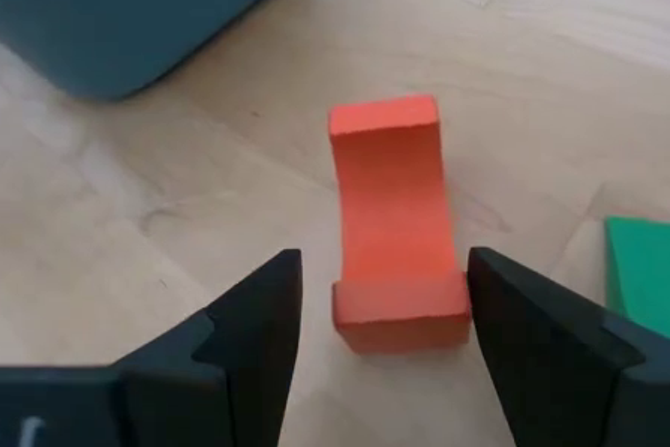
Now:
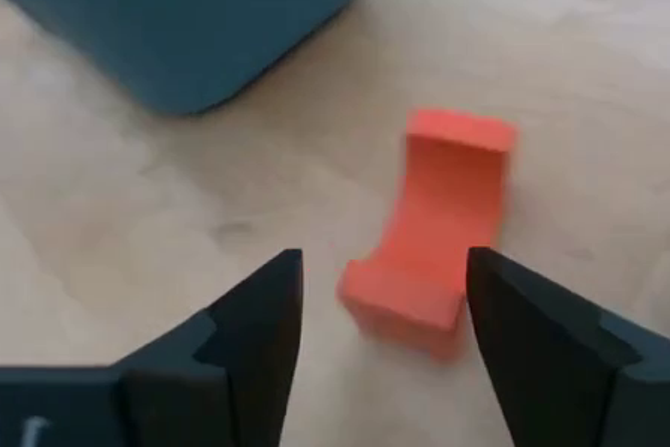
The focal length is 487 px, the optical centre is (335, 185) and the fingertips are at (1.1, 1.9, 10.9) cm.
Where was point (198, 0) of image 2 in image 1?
out of view
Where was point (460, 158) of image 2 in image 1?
[400, 142]
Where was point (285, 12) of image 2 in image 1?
out of view
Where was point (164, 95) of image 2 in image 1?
[81, 77]
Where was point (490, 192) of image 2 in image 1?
[433, 175]
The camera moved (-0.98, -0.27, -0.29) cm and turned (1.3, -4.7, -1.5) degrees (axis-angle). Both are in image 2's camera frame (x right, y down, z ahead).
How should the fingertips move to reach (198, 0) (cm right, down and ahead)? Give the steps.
Match in image 1: out of view, so can't triangulate
Depth by eye ~ 15.4 cm
Right of the camera = (x - centre x) * depth / focal length = (198 - 335) * 15.4 / 487 = -4.3 cm
Down from the camera = (y - centre y) * depth / focal length = (0 - 185) * 15.4 / 487 = -5.9 cm
Offset = (right, down, depth) - fingertips = (-4.3, -5.9, 15.4) - (1.1, 1.9, 10.9) = (-5.4, -7.8, 4.5) cm
Would the fingertips close on that exact spot? no
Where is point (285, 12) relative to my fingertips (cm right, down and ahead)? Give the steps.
Match in image 1: out of view, so can't triangulate
Depth by eye ~ 18.4 cm
Right of the camera = (x - centre x) * depth / focal length = (285 - 335) * 18.4 / 487 = -1.9 cm
Down from the camera = (y - centre y) * depth / focal length = (12 - 185) * 18.4 / 487 = -6.5 cm
Offset = (right, down, depth) - fingertips = (-1.9, -6.5, 18.4) - (1.1, 1.9, 10.9) = (-3.0, -8.4, 7.5) cm
Would the fingertips close on that exact spot? no
